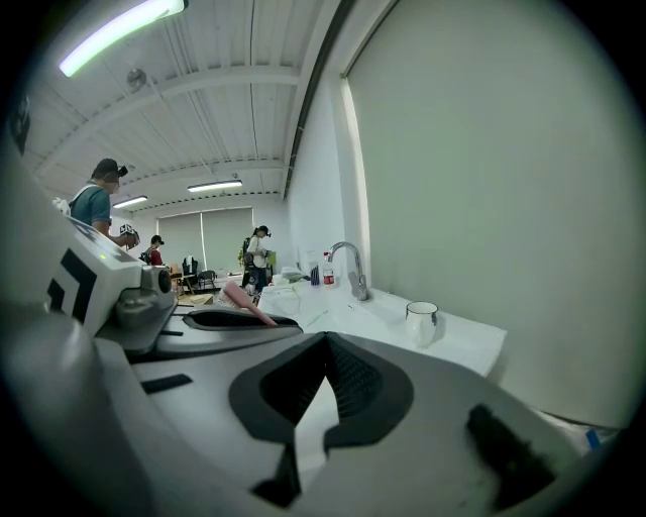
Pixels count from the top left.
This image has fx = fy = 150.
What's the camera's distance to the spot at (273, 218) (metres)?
4.15
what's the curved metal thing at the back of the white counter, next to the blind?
A faucet
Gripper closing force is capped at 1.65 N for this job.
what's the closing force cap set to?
1.65 N
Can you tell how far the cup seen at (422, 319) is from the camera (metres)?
0.29
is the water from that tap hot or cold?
Can't tell the water temperature from a photo.
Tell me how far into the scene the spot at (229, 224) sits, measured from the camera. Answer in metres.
3.94
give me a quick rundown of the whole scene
A grey and black gripper fills the foreground, facing a white counter with a faucet, a mug, some bottles and a pink-handled item nearby. Behind it is a bright white room with a beamed ceiling and strip lights, where a few people wearing caps or head-mounted gear are standing. A large pale blind covers the right side.
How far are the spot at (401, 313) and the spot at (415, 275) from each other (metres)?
0.25
